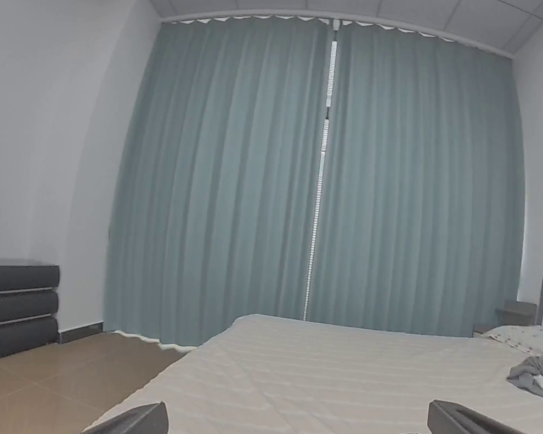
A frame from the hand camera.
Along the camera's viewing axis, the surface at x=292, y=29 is 235 centimetres out.
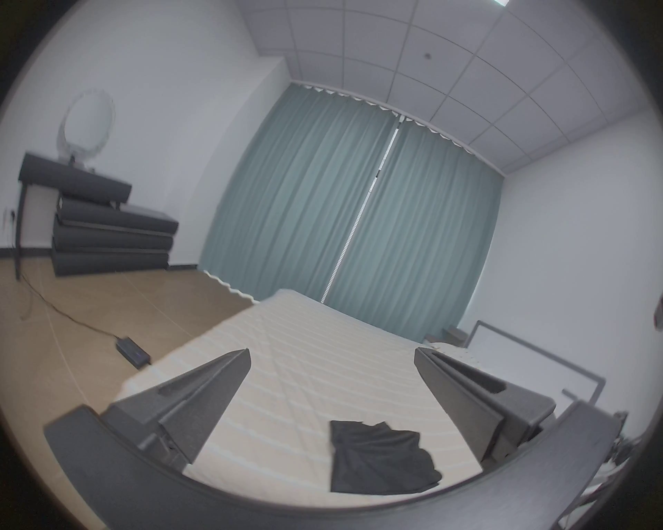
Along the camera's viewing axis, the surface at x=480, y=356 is 131 centimetres out.
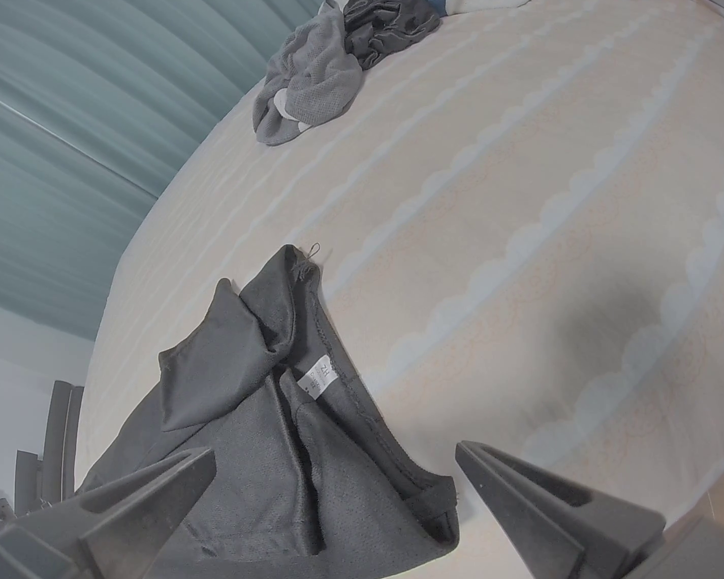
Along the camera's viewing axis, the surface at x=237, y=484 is 13 centimetres out.
